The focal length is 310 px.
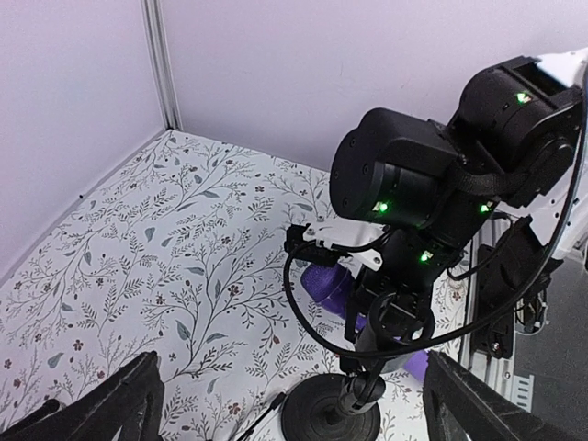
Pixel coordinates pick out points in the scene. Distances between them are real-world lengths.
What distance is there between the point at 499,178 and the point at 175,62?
70.2cm

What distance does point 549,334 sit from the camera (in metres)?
0.352

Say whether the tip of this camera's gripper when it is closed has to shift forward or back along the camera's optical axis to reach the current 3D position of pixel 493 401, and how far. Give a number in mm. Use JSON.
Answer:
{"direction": "back", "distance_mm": 36}

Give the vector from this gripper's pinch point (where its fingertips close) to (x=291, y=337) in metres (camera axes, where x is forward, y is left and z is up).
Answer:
(0.281, 0.000, -0.101)

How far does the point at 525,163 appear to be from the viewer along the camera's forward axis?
140mm

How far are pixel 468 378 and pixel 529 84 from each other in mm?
178

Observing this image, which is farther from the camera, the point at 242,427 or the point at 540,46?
the point at 540,46

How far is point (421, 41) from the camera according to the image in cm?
41.1

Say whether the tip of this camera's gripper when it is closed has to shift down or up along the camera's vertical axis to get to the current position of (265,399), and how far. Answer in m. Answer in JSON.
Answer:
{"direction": "down", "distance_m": 0.159}

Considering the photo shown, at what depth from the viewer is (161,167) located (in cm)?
60.6

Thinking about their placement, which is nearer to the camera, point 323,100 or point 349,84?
point 349,84

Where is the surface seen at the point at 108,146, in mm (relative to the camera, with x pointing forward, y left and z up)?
(594, 398, 152)

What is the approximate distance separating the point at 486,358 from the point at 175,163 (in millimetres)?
654

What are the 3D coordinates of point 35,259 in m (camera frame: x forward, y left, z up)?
(0.431, 0.461, -0.078)

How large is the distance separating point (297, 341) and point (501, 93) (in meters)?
0.341

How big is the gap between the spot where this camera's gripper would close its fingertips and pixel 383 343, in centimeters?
10.6

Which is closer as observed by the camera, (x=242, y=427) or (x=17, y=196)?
(x=242, y=427)

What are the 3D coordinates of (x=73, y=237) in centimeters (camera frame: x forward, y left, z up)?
(47.2, 39.2, -3.8)

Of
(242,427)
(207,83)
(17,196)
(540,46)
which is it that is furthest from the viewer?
(207,83)

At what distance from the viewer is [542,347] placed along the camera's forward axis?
34.0 centimetres

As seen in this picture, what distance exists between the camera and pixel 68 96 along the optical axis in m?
0.454

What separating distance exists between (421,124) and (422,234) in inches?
3.01

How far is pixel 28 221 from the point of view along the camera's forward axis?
449 mm

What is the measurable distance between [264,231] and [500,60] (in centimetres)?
46.9

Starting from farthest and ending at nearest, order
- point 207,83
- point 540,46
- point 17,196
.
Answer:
point 207,83 → point 17,196 → point 540,46

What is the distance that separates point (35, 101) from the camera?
0.393 metres

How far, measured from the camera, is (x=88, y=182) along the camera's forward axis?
572 mm
